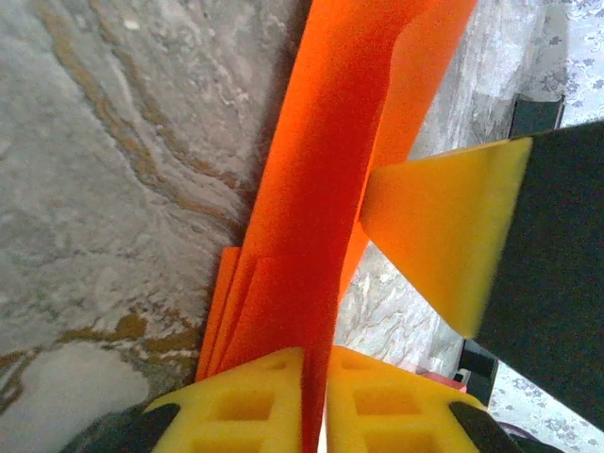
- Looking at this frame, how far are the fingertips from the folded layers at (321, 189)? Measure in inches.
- 1.8 in from the fingertips.
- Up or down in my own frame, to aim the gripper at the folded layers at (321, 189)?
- Go up.
